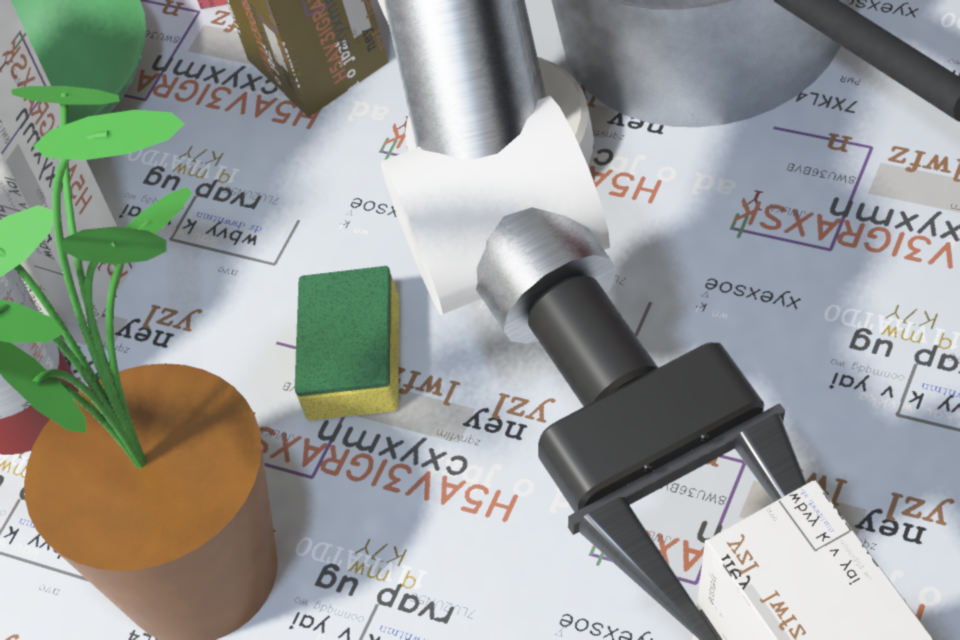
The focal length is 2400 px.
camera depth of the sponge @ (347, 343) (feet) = 4.8
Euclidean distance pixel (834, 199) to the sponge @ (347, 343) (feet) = 1.0
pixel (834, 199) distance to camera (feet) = 4.9
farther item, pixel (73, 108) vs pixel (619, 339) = pixel (73, 108)
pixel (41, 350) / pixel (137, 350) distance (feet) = 0.3
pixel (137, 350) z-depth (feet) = 5.0
